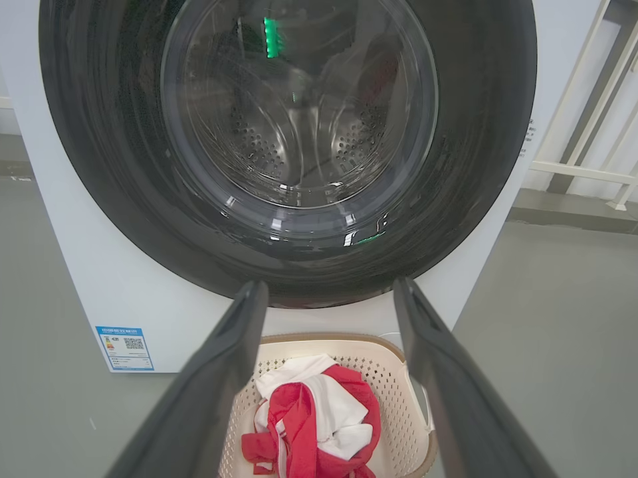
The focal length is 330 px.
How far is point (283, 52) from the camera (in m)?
0.342
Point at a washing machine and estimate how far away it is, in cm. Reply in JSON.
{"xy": [365, 186], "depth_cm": 43.6}
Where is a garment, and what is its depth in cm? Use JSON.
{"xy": [298, 427], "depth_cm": 42.4}
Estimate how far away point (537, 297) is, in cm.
100.1
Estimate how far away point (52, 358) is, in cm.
58.5
